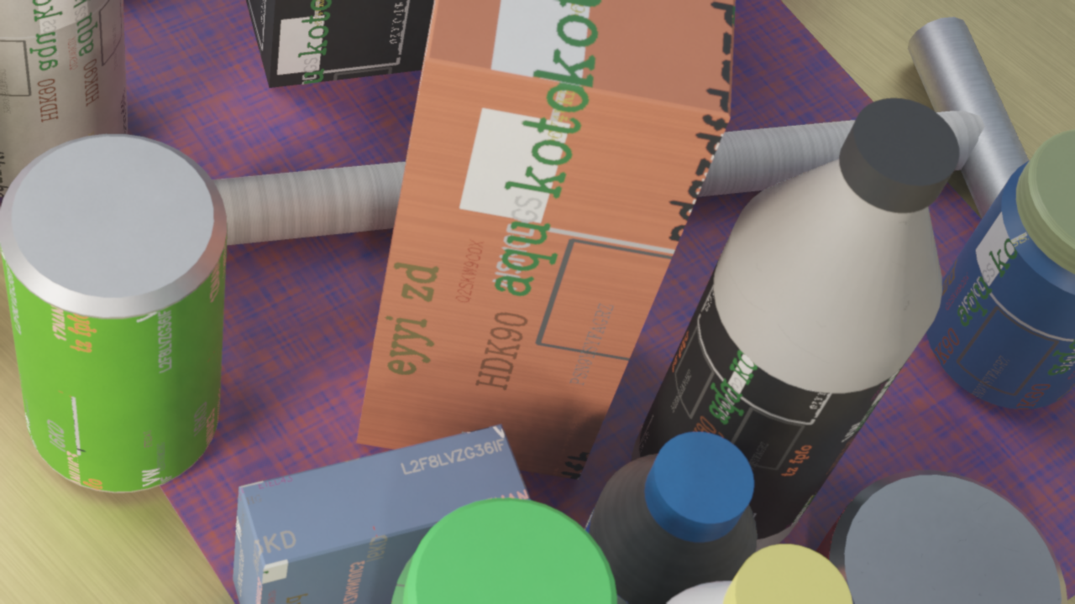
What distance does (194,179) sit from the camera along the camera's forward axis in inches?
21.07

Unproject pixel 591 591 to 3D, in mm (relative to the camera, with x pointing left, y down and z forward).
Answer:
(-15, 78, 481)

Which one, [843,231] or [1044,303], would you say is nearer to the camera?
[843,231]

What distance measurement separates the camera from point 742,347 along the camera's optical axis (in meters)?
0.536

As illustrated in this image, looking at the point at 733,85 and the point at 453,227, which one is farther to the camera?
the point at 733,85

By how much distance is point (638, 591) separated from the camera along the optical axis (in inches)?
21.13

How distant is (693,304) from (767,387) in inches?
6.06

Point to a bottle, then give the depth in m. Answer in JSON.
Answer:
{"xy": [676, 519], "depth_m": 0.517}

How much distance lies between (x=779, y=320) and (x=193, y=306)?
173 mm

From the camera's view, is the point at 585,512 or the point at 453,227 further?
the point at 585,512

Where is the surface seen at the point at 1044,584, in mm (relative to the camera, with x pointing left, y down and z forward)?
(-174, 97, 610)

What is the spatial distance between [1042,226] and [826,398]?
127 millimetres

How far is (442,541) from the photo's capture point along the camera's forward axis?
48.1cm

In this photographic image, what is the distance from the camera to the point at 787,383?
1.750 feet

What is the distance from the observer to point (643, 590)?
53.6 centimetres

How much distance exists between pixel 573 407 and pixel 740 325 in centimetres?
8.7

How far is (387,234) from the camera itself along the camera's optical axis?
684 millimetres

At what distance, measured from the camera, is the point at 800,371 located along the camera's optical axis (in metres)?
0.526
